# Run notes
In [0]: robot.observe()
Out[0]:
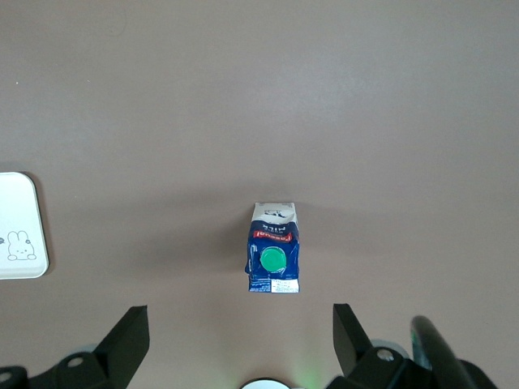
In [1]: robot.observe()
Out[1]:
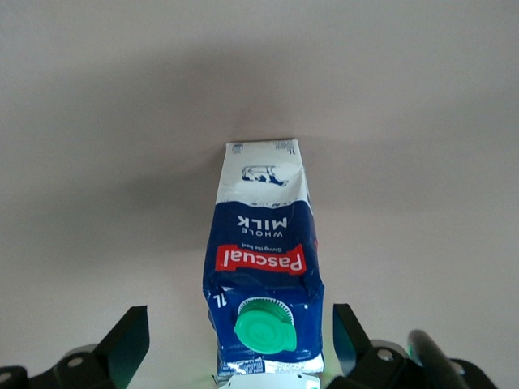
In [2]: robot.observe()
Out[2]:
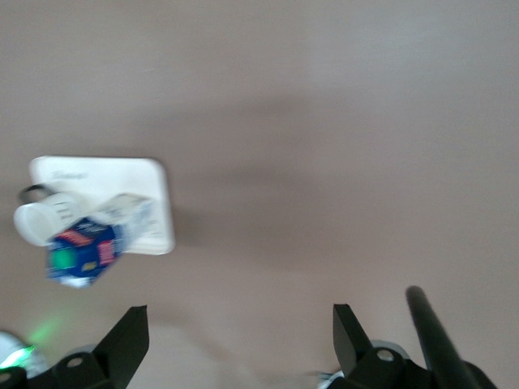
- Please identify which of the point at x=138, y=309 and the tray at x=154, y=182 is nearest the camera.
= point at x=138, y=309
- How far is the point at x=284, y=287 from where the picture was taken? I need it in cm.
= 68.8
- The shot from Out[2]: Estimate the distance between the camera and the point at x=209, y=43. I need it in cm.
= 53.4
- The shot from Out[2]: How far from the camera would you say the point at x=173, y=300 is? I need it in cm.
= 77.5
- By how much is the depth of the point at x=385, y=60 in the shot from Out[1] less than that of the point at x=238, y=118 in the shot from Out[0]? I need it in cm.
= 29.1
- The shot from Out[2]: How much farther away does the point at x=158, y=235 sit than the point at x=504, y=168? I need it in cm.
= 19.1
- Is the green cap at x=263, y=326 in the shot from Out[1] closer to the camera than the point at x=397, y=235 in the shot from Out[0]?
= yes
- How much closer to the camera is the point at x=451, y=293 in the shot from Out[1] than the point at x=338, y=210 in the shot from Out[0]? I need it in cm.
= 14.9
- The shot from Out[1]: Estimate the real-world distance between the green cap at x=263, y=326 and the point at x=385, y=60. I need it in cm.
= 25.8
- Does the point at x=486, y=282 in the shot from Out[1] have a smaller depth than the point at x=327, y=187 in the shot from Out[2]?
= yes
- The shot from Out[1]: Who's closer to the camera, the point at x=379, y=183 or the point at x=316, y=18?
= point at x=316, y=18
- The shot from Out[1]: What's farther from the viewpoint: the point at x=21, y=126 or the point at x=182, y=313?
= point at x=182, y=313
